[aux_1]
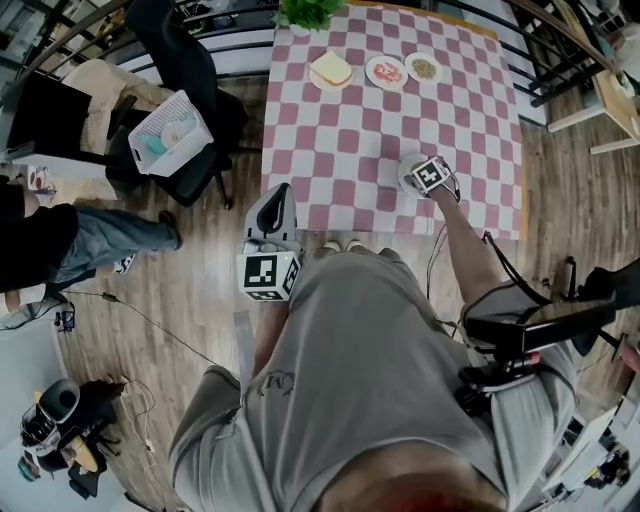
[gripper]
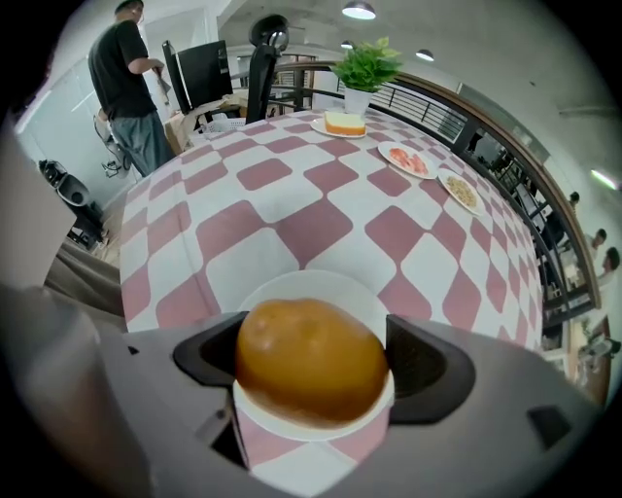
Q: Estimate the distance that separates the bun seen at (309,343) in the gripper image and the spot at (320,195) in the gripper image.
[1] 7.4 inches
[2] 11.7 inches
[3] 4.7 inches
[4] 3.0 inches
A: [1]
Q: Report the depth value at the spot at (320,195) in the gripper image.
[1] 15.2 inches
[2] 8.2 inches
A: [2]
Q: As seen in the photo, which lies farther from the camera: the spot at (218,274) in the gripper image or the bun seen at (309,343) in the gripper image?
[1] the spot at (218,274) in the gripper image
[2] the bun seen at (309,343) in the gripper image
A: [1]
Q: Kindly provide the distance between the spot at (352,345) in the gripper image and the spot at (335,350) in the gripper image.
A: 0.4 inches
